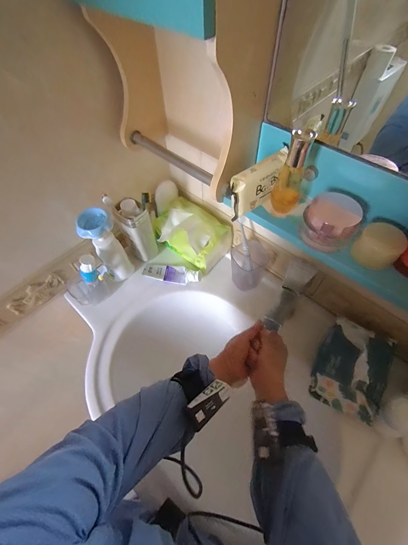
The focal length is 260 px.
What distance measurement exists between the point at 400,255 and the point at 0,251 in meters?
0.66

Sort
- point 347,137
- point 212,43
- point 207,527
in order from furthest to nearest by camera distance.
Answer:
point 347,137, point 207,527, point 212,43

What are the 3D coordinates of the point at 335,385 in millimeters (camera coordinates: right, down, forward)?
(229, 197, 457)

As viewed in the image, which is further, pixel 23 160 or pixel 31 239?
pixel 31 239

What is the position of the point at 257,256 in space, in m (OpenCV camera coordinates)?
(0.126, -0.038, 0.624)

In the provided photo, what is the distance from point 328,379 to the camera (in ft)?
1.51

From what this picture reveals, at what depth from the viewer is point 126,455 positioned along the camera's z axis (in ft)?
0.97

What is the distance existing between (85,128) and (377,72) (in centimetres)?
152.3

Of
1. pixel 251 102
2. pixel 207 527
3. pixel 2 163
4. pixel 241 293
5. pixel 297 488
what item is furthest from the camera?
pixel 241 293

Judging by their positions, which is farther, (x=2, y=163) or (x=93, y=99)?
(x=93, y=99)

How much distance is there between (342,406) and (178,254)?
479 mm

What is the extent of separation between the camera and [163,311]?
634mm

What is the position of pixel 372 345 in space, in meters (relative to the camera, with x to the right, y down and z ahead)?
(0.311, 0.135, 0.486)

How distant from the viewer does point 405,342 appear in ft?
1.64

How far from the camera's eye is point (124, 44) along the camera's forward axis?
402mm

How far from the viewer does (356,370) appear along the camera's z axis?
447 mm

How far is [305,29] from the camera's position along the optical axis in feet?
1.14

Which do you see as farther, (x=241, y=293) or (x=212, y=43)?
(x=241, y=293)

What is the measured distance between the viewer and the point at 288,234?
0.39 m

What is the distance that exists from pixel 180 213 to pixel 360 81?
1.43 meters

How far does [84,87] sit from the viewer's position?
48.0cm

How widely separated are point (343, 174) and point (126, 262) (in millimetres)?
462

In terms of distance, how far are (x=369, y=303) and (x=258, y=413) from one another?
1.035 feet
